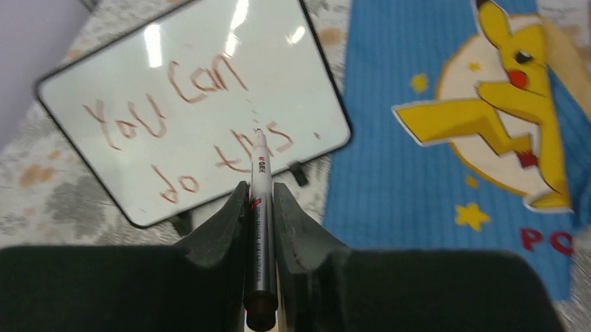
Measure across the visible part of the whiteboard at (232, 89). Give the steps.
Physical size ≈ 29.2 cm
Edges: (88, 164), (318, 45)
Size in the image = √((318 - 88)² + (164 - 45)²) = 259 px
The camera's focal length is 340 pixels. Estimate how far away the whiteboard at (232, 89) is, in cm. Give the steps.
Distance from the camera = focal length · physical size / size in the image = 340 · 29.2 / 259 = 38.3 cm
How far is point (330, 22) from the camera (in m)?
0.527
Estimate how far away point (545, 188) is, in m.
0.301
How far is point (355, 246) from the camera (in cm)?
33.6
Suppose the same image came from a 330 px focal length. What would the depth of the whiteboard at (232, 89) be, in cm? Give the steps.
Distance from the camera = focal length · physical size / size in the image = 330 · 29.2 / 259 = 37.2 cm
